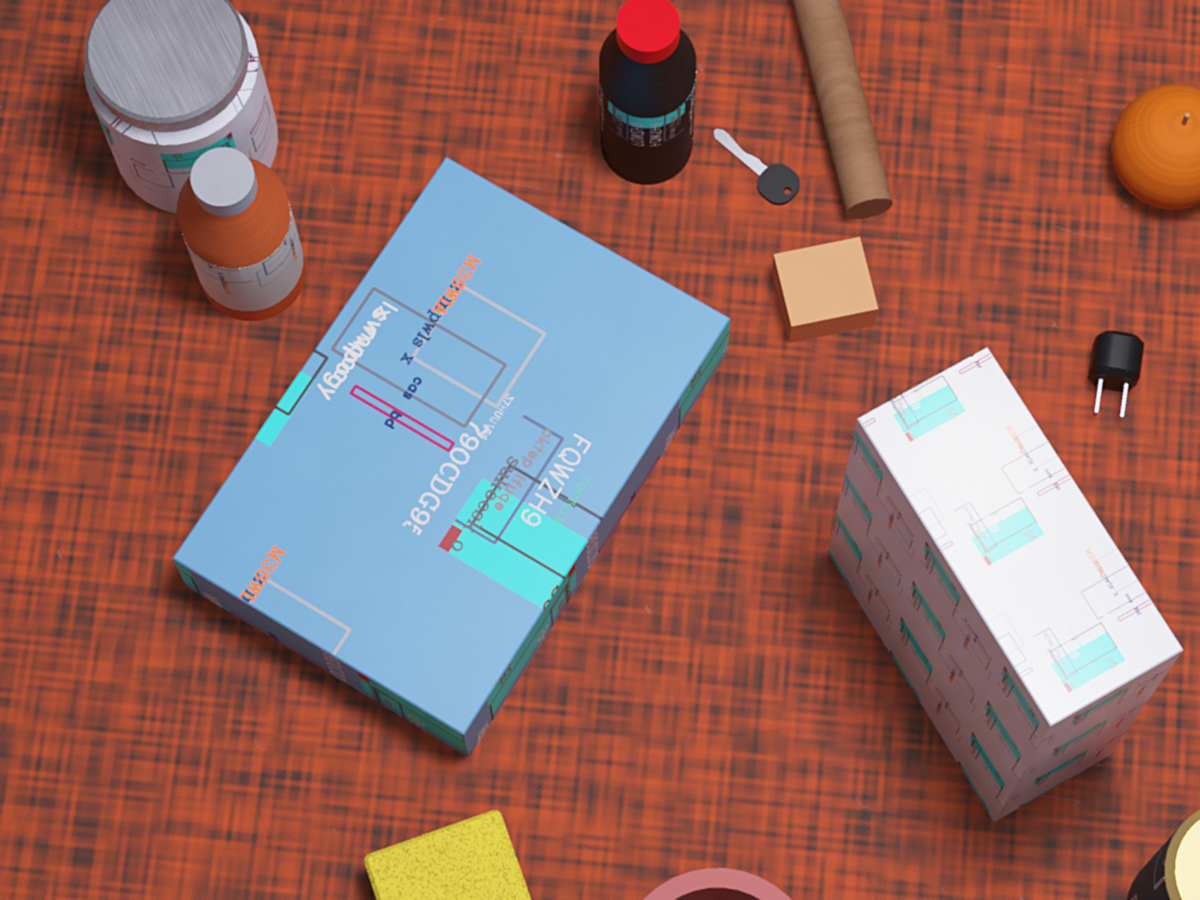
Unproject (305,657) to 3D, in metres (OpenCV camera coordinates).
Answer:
(-0.144, 0.101, 1.490)

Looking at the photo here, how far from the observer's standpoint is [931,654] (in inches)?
55.36

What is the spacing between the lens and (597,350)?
4.874 feet

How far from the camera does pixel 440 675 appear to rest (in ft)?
4.713

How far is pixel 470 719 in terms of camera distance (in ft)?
4.691

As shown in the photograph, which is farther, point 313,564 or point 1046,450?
point 313,564

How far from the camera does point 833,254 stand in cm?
152.9

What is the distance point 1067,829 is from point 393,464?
1.205ft

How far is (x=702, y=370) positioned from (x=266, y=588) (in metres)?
0.238

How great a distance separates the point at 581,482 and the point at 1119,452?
10.78 inches

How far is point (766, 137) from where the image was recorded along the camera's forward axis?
1575mm

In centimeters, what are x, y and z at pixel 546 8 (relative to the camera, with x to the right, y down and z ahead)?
(-2.8, -23.1, 159.9)

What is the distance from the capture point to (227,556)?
145.5 cm

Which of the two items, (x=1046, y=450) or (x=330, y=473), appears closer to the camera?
(x=1046, y=450)

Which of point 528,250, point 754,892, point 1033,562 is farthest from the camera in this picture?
point 528,250

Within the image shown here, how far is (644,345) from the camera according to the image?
148.6cm

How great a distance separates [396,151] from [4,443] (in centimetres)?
24.9
